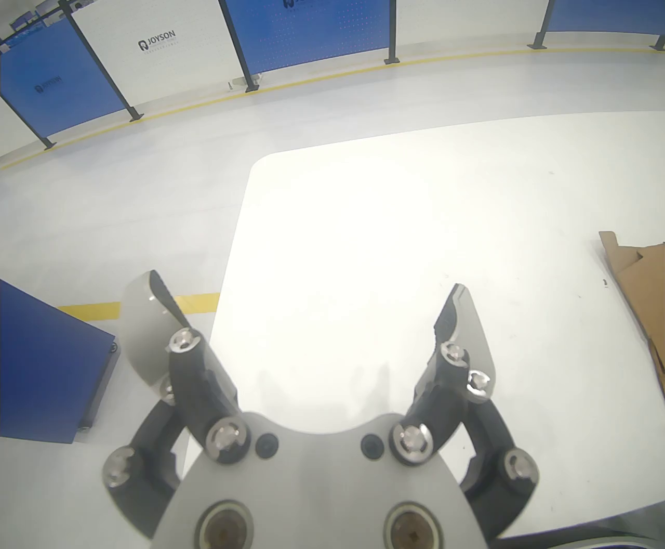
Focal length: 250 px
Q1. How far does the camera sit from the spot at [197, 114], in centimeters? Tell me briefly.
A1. The depth of the spot at [197, 114] is 255.4cm.

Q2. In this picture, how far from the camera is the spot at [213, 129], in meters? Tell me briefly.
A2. The spot at [213, 129] is at a depth of 2.272m.

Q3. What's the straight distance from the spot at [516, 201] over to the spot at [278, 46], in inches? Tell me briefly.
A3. The spot at [278, 46] lies at a distance from the spot at [516, 201] of about 121.7in.

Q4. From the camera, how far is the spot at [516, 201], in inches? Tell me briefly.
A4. The spot at [516, 201] has a depth from the camera of 14.1in.

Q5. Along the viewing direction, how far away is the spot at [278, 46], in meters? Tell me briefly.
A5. The spot at [278, 46] sits 2.400m from the camera.

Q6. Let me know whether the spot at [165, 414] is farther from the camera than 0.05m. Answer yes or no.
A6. yes

